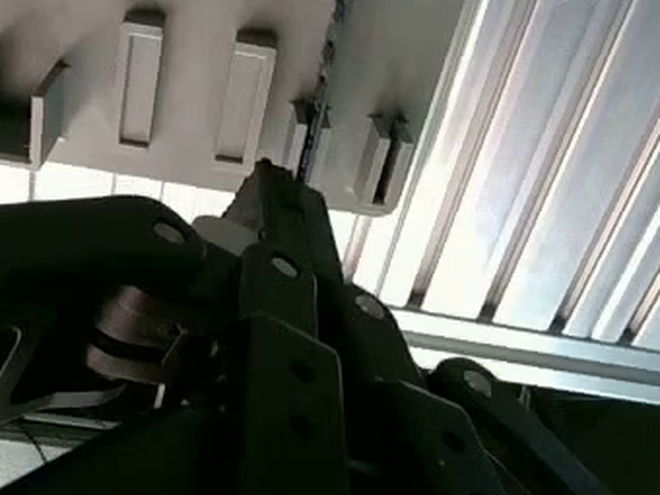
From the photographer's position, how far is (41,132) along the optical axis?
0.299 m

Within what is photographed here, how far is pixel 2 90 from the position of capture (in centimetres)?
32.8

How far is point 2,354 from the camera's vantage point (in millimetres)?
95

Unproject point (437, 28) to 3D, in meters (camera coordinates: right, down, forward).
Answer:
(0.044, -0.092, 0.334)

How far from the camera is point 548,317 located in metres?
0.424

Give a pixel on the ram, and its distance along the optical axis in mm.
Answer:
(342, 2), 321 mm

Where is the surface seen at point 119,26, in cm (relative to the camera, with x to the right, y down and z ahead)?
(-8.8, -9.3, 31.6)

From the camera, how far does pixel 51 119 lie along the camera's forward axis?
1.021 feet

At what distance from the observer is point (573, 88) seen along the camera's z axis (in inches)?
14.14

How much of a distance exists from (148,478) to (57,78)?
10.71 inches

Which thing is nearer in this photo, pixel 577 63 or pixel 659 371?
pixel 577 63

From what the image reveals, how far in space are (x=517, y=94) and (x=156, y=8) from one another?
0.163 m

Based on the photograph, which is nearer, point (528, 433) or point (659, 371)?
point (528, 433)

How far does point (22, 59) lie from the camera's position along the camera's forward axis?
322 millimetres

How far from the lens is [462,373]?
130 millimetres

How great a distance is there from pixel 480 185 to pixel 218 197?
12.5cm

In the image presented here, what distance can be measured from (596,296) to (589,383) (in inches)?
2.28

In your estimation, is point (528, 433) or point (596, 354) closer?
point (528, 433)
